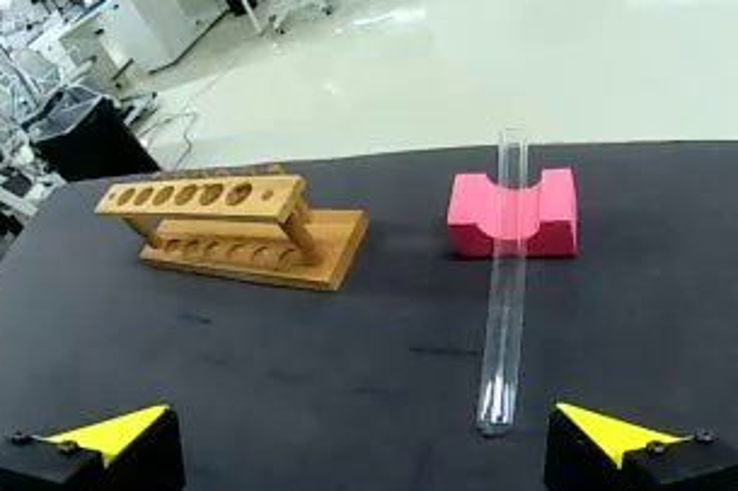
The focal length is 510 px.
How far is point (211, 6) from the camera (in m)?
3.80
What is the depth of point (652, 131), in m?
1.45
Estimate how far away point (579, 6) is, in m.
2.07
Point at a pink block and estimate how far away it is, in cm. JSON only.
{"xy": [545, 209], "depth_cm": 30.0}
